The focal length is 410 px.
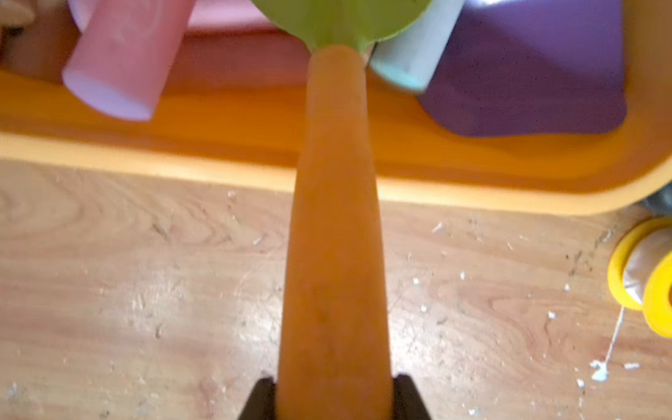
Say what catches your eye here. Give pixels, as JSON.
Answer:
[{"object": "shovel", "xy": [335, 166]}]

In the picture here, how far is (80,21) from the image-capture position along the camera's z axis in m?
0.13

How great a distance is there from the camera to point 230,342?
23.8cm

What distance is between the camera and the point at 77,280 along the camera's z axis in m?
0.22

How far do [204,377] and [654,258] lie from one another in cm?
25.3

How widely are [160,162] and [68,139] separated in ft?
0.09

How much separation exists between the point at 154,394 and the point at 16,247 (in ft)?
0.35

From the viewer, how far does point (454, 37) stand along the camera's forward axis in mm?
176

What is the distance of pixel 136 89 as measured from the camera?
11.6 cm

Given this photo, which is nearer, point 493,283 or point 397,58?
point 397,58

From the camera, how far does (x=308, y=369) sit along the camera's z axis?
0.244 feet

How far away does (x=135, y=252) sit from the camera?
21.3 centimetres

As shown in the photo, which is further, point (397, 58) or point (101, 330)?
point (101, 330)

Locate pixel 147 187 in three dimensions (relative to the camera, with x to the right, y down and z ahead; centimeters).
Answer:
(-9.4, -1.1, 20.2)

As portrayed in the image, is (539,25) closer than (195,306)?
Yes

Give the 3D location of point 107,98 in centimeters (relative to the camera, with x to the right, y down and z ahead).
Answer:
(-6.7, -3.1, 11.6)

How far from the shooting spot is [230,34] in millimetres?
158

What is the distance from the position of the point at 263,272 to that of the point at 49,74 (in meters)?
0.13
